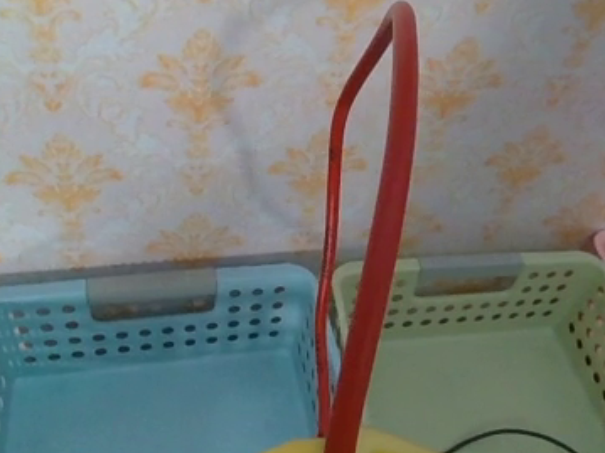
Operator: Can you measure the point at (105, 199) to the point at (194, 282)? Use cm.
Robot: around 7.9 cm
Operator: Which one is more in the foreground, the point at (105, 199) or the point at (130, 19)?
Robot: the point at (130, 19)
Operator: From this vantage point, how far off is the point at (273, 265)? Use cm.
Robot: around 44.1 cm
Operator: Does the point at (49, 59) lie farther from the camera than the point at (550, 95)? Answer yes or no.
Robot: no
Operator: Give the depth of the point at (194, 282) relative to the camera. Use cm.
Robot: around 42.6 cm
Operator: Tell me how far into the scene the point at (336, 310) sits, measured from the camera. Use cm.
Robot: around 42.5 cm
